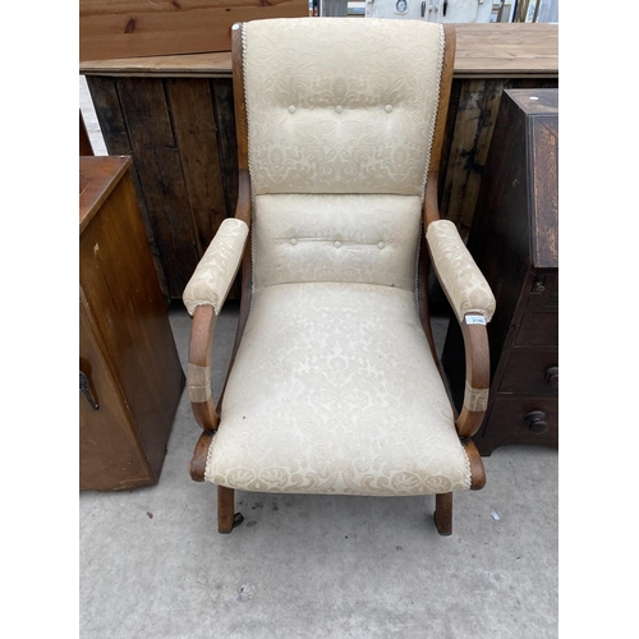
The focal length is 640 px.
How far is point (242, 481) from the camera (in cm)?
132.9
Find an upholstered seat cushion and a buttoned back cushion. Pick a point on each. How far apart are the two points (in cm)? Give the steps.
Upholstered seat cushion: pixel (336, 398), depth: about 138.9 cm
Buttoned back cushion: pixel (340, 105), depth: about 157.1 cm
Difference across the image: about 70.0 cm
Depth difference = 157.1 - 138.9 = 18.2 cm
Straight-line distance = sqrt(difference across the image^2 + depth difference^2) = sqrt(70.0^2 + 18.2^2) = 72.3 cm
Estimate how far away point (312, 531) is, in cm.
164.4
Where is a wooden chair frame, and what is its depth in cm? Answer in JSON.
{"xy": [208, 316], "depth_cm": 131.9}
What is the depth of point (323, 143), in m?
1.585
